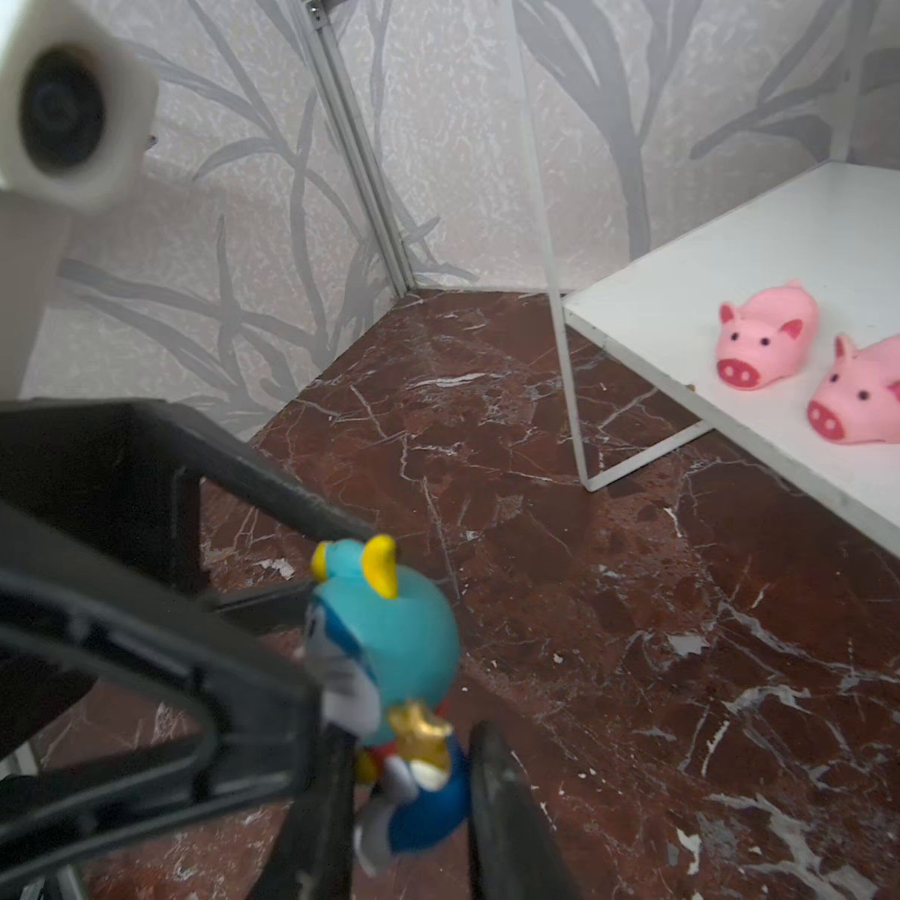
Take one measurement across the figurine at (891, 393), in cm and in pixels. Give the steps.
True size: about 3.4 cm
Opposite edges: (889, 337), (894, 442)
Apparent size = sqrt((894 - 889)^2 + (442 - 337)^2) = 105 px
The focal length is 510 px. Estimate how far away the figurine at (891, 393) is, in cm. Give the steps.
Depth = focal length * true size / apparent size = 510 * 3.4 / 105 = 16.5 cm
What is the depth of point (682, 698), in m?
0.294
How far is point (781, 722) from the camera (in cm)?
27.1
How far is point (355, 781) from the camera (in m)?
0.088
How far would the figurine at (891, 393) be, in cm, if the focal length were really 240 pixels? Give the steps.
Depth = focal length * true size / apparent size = 240 * 3.4 / 105 = 7.8 cm
